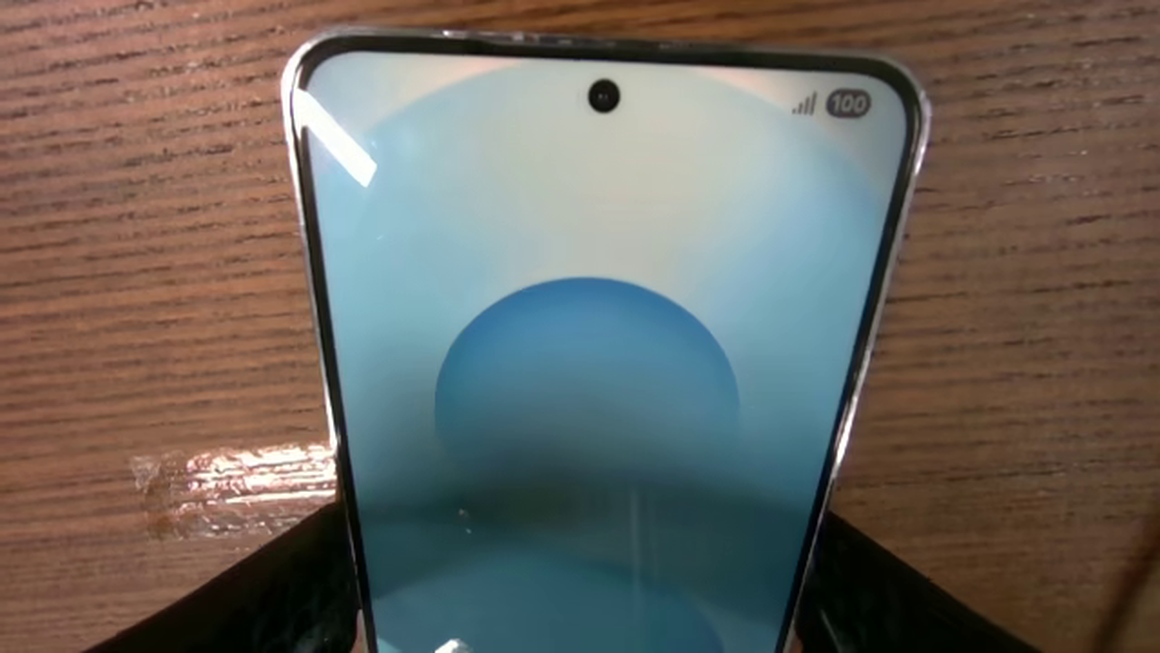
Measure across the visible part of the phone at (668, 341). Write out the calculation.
True size ≈ 6.9 cm
Endpoints: (319, 341), (870, 341)
Size in pixels = 870 - 319 = 551 px
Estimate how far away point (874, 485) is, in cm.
9.5
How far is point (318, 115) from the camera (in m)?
0.06
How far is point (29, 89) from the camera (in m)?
0.07
